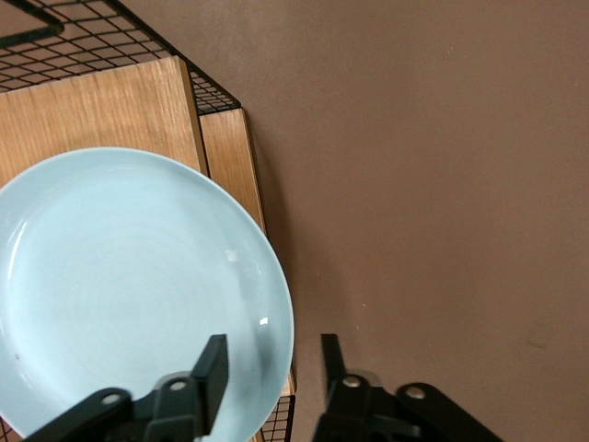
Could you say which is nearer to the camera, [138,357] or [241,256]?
[241,256]

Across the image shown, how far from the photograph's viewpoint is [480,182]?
13.23 inches

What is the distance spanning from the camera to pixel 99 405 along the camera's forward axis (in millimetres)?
103

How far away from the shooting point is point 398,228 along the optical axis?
347mm

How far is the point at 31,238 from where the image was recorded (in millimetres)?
197

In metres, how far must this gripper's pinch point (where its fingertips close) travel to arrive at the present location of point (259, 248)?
0.05

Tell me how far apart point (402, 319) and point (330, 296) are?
0.08 meters

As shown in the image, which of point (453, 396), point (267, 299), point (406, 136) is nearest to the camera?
point (267, 299)

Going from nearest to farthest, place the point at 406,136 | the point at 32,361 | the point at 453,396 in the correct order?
the point at 32,361 → the point at 406,136 → the point at 453,396

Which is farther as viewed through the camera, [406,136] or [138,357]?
[406,136]

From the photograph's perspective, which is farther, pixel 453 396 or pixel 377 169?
pixel 453 396

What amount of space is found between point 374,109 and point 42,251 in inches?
11.12

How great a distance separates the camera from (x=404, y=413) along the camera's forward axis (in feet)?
0.34

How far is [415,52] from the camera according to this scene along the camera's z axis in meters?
0.32

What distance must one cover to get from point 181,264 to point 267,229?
0.16 meters

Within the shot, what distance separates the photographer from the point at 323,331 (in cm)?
36.6

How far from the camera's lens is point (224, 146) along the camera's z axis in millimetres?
324

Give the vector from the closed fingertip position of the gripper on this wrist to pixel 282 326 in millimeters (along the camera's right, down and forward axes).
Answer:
(3, -7, 15)

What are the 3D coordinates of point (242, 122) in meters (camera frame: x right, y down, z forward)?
(-0.049, -0.090, 0.320)

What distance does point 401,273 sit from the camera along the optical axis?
0.35m

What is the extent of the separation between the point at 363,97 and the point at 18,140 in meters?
0.27

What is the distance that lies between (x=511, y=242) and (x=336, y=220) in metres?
0.17

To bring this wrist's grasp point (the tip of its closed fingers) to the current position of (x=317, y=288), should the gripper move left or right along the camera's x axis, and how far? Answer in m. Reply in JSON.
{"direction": "right", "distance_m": 0.031}

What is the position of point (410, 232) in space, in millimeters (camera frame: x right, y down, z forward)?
(111, 10, 346)

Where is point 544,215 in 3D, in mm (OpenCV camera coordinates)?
(235, -7, 336)

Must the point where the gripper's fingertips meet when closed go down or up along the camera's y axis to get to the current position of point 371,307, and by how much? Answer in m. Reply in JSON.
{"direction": "down", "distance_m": 0.025}

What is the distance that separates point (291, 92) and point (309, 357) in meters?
0.27
